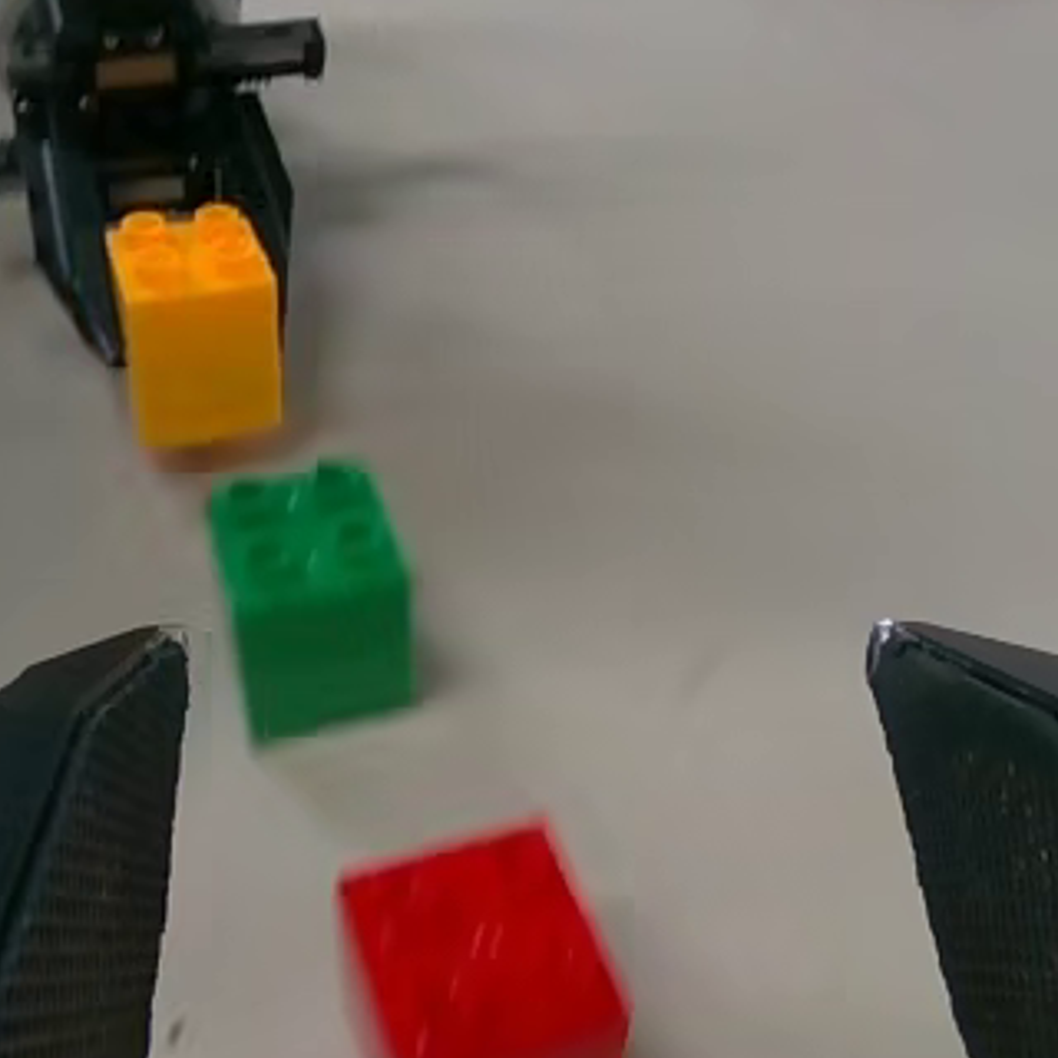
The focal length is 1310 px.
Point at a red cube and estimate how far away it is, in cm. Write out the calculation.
Pixel: (481, 990)
Edge pixels: (376, 1033), (611, 964)
Size in the image = √((611 − 376)² + (1033 − 964)²) = 245 px
Actual size ≈ 3.2 cm
Depth = focal length × actual size ÷ size in the image = 1310 × 3.2 ÷ 245 = 17.1 cm
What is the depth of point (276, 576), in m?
0.224
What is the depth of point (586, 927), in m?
0.177
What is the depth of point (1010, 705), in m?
0.079
